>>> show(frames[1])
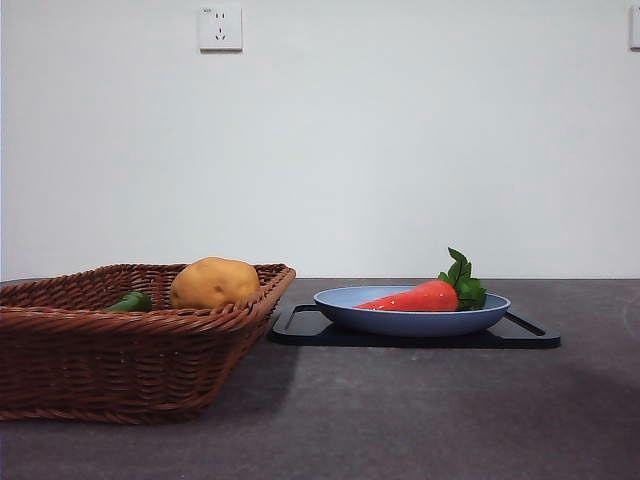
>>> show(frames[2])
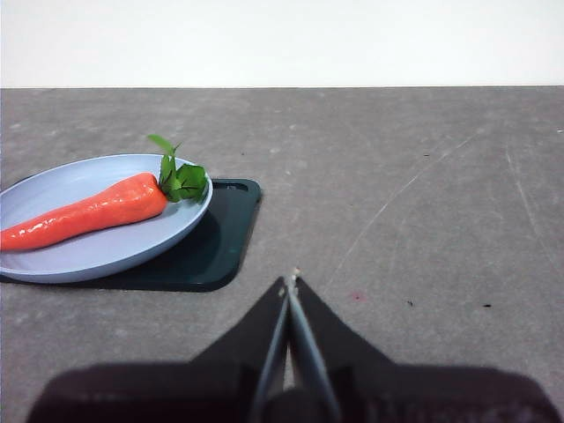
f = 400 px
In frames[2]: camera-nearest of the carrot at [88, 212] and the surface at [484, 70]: the carrot at [88, 212]
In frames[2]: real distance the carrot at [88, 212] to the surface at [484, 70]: 65.4 cm
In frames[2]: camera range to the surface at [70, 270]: 28.3 cm
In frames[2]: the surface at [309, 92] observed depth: 69.9 cm
